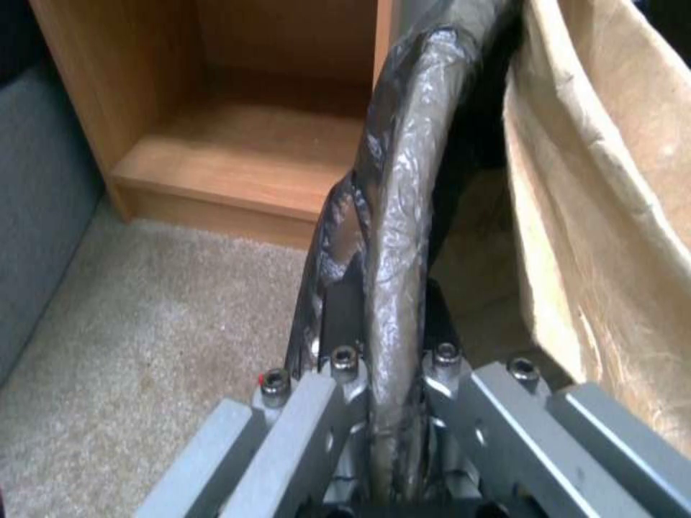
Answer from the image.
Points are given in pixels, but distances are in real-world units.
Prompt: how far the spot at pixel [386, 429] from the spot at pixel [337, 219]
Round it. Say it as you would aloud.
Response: Eight centimetres

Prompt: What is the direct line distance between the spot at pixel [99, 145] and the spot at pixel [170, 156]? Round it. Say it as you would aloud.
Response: Nine centimetres

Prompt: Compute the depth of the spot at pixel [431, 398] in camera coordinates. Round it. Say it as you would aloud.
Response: Ten centimetres

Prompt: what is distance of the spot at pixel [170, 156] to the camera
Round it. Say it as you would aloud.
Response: Fifty-four centimetres

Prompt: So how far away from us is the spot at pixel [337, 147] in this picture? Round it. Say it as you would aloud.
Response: Fifty-seven centimetres

